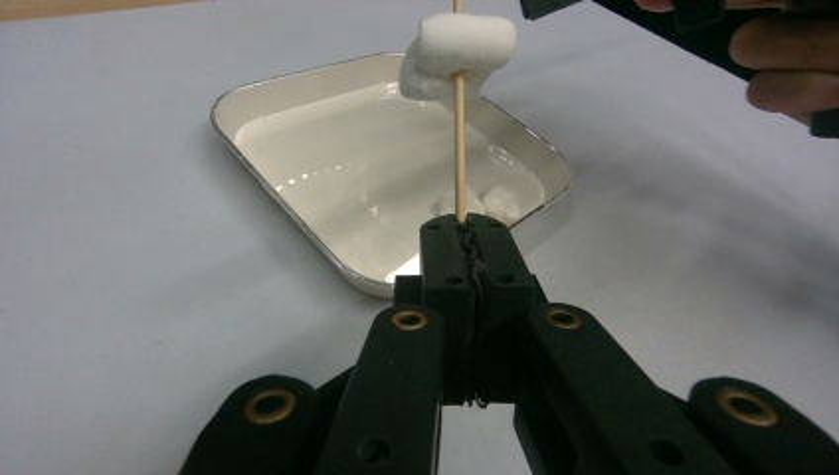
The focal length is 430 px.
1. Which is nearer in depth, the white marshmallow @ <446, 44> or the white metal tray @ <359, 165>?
the white marshmallow
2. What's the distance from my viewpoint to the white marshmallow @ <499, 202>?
22.7 cm
